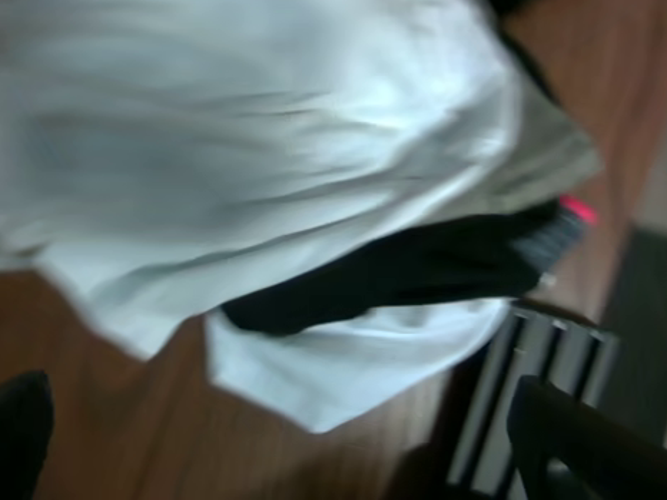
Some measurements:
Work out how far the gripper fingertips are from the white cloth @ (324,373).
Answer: 0.150 metres
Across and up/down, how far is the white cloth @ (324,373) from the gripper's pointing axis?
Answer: right: 0.022 metres; down: 0.091 metres
